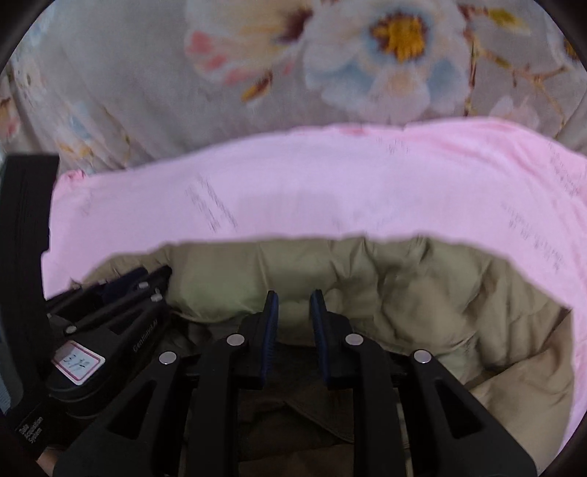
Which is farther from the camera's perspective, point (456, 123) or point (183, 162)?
point (183, 162)

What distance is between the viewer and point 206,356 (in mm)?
65

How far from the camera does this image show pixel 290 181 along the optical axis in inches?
8.12

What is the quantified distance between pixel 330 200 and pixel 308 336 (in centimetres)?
11.3

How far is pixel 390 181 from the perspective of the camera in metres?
0.19

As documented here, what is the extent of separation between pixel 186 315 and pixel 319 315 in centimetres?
8.9

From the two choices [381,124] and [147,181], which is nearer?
[381,124]

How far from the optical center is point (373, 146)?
0.24 meters

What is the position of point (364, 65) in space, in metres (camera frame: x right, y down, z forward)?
(0.082, -0.202, 0.198)

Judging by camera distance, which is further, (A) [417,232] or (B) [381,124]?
(B) [381,124]

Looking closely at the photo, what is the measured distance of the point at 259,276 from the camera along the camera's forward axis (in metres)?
0.13

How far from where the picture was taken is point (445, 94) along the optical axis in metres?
0.20

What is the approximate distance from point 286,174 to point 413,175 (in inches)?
5.01

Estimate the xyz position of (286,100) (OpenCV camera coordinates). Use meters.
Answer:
(-0.010, -0.181, 0.258)

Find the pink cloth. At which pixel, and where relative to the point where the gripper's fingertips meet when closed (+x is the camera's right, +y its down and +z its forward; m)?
[330, 191], offset (0.030, -0.078, 0.063)

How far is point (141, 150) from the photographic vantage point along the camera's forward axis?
0.34 metres

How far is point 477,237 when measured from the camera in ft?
0.46

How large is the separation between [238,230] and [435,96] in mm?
289
